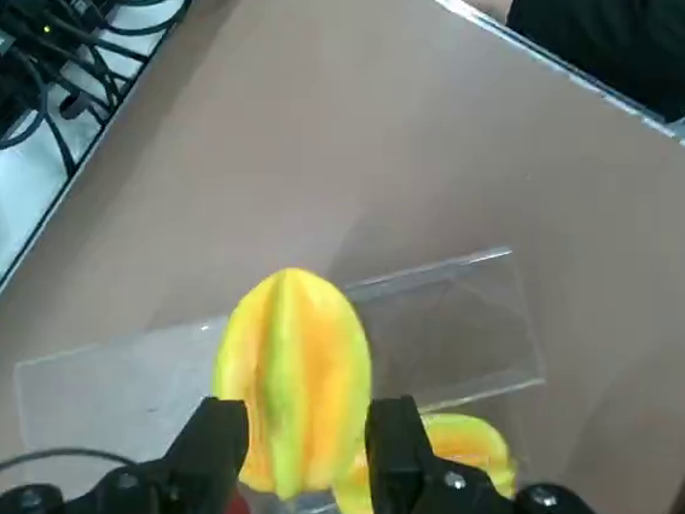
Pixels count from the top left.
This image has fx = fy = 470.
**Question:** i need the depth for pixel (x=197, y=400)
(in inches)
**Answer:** Estimated at 9.9 inches.

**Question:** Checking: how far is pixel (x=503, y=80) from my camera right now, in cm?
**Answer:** The depth is 43.3 centimeters.

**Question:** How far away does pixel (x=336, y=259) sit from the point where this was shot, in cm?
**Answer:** Around 41.3 centimeters.

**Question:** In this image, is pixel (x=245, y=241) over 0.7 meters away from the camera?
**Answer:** no

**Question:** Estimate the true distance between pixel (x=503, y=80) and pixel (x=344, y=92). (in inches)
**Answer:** That's roughly 5.8 inches.

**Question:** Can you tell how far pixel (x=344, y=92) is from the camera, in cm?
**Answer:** Roughly 42.9 centimeters from the viewpoint.

